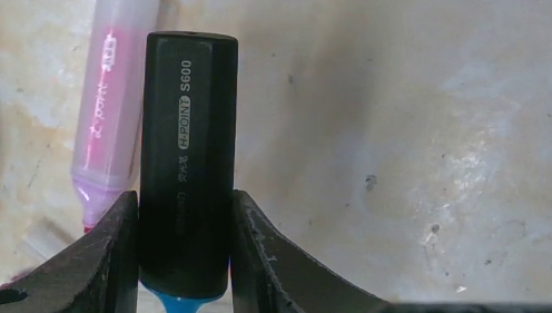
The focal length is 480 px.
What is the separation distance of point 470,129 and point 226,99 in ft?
0.276

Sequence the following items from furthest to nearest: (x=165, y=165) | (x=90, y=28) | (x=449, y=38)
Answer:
(x=90, y=28) → (x=449, y=38) → (x=165, y=165)

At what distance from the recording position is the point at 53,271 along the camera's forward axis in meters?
0.081

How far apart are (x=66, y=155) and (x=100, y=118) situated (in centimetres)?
3.6

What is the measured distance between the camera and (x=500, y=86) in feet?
0.520

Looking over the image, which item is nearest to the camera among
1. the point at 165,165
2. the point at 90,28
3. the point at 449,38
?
the point at 165,165

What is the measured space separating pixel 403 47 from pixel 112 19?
0.099m

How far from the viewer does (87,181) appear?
17.9cm

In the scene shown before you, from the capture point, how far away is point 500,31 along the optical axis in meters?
0.155

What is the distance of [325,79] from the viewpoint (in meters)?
0.167

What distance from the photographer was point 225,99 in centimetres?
12.2

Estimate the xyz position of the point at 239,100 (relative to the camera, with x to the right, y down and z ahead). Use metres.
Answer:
(-0.014, -0.020, 0.174)

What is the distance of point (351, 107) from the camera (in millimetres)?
168

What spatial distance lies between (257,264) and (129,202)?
50mm

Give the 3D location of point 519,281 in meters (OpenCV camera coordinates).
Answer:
(0.078, 0.040, 0.171)

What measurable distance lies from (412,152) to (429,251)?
3.5 cm

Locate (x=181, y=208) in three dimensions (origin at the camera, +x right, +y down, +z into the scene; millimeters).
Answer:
(-25, 14, 127)

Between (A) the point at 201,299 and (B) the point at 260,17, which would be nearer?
(A) the point at 201,299

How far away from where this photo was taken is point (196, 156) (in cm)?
12.4

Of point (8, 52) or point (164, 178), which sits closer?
point (164, 178)

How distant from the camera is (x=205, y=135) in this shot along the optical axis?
4.83 inches

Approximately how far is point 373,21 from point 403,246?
0.077 metres

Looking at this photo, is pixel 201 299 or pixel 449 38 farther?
pixel 449 38
